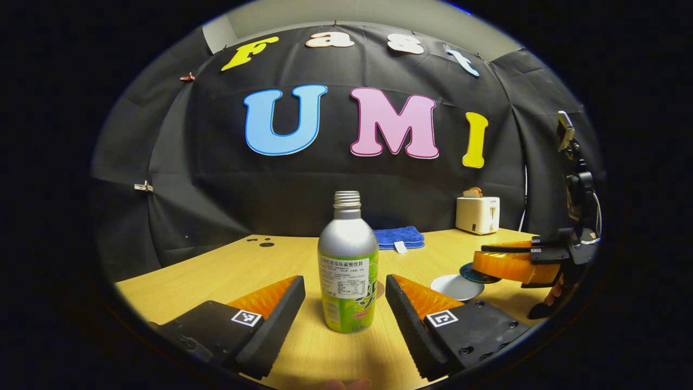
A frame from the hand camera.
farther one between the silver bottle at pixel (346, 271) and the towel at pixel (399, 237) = the towel
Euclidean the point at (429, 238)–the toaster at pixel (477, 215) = 26.6 centimeters
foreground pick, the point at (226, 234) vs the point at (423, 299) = the point at (423, 299)
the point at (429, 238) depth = 59.8 centimeters
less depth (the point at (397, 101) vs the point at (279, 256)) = the point at (279, 256)
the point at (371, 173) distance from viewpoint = 59.6 centimeters
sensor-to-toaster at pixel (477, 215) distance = 58.7 centimeters
